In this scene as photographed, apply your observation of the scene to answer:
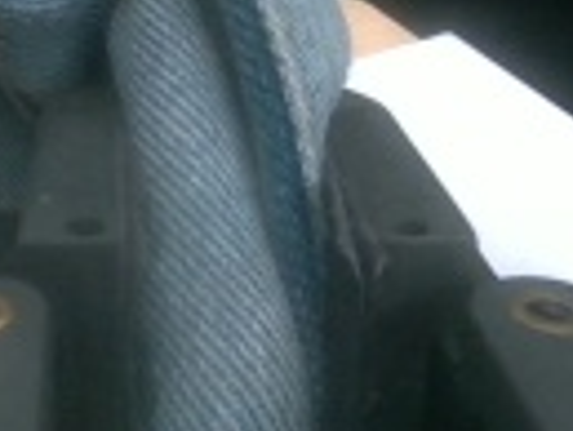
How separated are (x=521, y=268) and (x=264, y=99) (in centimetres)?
53.8

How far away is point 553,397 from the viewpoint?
0.223 ft

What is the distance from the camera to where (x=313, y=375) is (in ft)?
0.29

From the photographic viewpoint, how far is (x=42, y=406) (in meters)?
0.06

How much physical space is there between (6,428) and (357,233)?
0.116 feet

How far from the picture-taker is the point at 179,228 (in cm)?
8.8

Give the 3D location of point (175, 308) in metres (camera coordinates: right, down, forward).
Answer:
(-0.010, 0.008, 0.087)

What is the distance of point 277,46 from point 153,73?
12mm

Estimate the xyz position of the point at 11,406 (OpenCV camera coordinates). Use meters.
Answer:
(-0.018, 0.012, 0.061)

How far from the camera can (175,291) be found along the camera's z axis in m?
0.09

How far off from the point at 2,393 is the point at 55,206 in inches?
0.87

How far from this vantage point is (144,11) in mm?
92

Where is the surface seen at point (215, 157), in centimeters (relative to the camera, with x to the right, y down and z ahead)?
(-0.7, -0.5, 9.0)

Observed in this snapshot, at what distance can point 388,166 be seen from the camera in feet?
0.30

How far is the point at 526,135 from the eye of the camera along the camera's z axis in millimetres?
731

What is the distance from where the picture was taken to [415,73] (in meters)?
0.74
